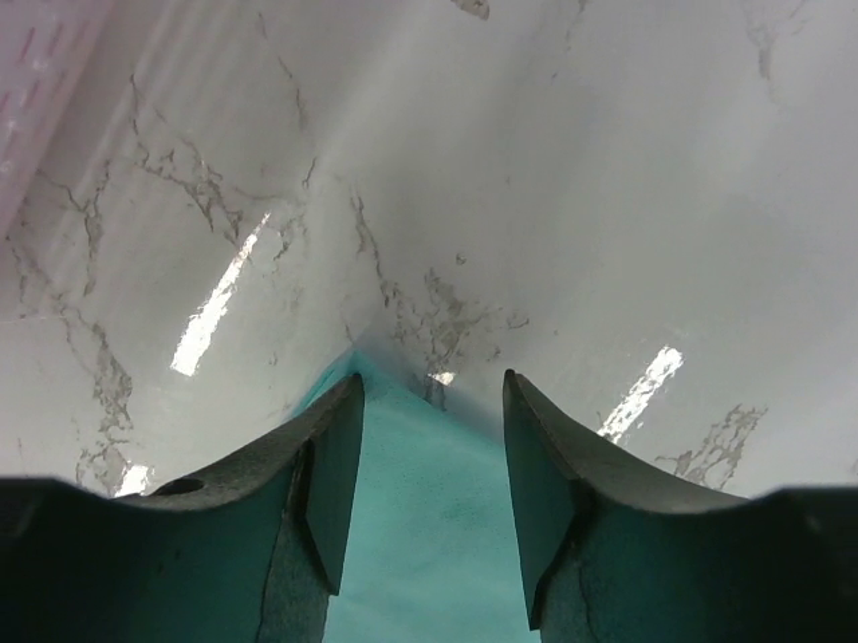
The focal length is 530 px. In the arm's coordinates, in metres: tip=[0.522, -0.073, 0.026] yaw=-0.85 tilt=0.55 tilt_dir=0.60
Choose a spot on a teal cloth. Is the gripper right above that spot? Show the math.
Teal cloth: at (431, 575)
Going straight down, the gripper lands at: (428, 375)
Error right in the image ~ 0.000 m
Error up in the image ~ -0.081 m
Image right, in the arm's axes = (cos(yaw), sin(yaw)) = (cos(-0.85), sin(-0.85)) = (0.660, -0.751)
Image up, in the arm's axes = (-sin(yaw), cos(yaw)) = (0.751, 0.660)
Move = error right * image right + error up * image up = 0.000 * (0.660, -0.751) + (-0.081) * (0.751, 0.660) = (-0.061, -0.053) m
New position = tip + move = (0.522, -0.073) + (-0.061, -0.053) = (0.461, -0.126) m
Distance to move = sqrt((-0.061)**2 + (-0.053)**2) = 0.081 m
Lined up (within 0.02 m)? 0.081 >= 0.02, so no
